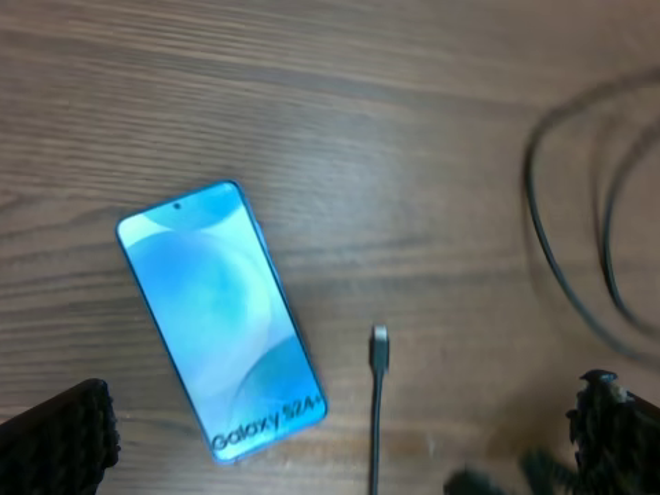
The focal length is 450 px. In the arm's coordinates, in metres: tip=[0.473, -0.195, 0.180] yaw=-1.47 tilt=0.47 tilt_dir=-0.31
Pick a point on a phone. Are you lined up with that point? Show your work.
Phone: at (193, 242)
Spot straight below the gripper: (273, 297)
Offset right in the image ≈ -0.046 m
Offset up in the image ≈ 0.032 m
Image right, in the arm's axes = (cos(yaw), sin(yaw)) = (cos(-1.47), sin(-1.47)) = (0.101, -0.995)
Image up, in the arm's axes = (-sin(yaw), cos(yaw)) = (0.995, 0.101)
Move = offset right × image right + offset up × image up = -0.046 × (0.101, -0.995) + 0.032 × (0.995, 0.101) = (0.027, 0.049) m
Goal = tip + move = (0.473, -0.195) + (0.027, 0.049) = (0.500, -0.146) m
Distance to move = √(0.027² + 0.049²) = 0.056 m
Lined up (within 0.02 m)? 0.056 ≥ 0.02, so no
